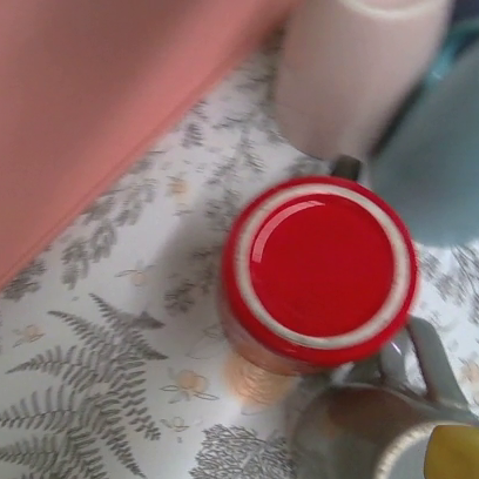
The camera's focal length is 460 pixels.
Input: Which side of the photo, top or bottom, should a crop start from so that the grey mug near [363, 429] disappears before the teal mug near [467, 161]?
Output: bottom
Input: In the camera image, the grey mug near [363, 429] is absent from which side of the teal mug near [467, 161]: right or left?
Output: right
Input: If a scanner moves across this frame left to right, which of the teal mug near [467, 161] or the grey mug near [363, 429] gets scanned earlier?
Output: the grey mug
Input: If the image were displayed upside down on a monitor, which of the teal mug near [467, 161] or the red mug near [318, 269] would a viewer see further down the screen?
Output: the teal mug
